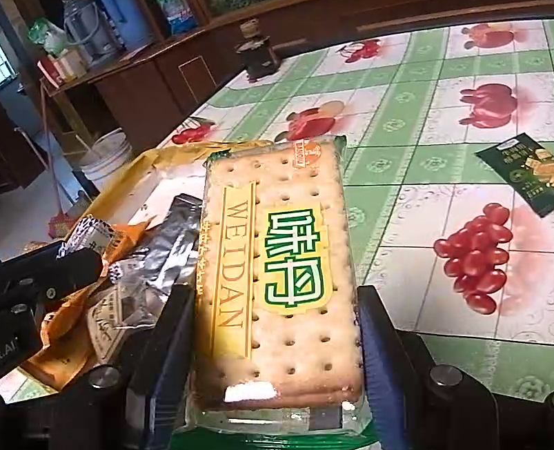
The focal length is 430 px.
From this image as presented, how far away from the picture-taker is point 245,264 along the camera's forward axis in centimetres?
12.1

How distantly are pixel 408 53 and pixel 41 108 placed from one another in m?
2.257

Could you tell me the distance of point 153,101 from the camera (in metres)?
1.608

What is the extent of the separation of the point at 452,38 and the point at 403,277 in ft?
1.327

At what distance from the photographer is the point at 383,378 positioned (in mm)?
83

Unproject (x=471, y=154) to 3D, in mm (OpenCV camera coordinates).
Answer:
(165, -57, 331)

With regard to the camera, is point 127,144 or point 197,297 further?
point 127,144

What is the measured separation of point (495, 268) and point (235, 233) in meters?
0.192

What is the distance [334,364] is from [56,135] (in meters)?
2.632

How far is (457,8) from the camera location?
3.430ft

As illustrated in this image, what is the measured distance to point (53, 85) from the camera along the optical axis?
185.1 cm

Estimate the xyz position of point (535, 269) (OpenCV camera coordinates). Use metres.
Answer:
(0.161, 0.031, 0.229)

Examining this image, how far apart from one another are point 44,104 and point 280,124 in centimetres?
204.6

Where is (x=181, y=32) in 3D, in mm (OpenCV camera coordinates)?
(-376, -745, 1510)

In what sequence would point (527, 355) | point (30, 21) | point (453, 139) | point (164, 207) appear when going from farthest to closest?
point (30, 21) > point (164, 207) > point (453, 139) > point (527, 355)

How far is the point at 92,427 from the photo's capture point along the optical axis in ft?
0.211

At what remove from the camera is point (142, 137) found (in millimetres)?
1810

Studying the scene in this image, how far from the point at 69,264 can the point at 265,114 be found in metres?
0.405

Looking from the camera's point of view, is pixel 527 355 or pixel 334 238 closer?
pixel 334 238

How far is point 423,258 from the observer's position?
0.275 meters

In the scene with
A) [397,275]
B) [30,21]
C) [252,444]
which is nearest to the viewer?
[252,444]

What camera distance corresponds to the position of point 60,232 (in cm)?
223.9

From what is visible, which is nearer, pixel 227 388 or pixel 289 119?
pixel 227 388
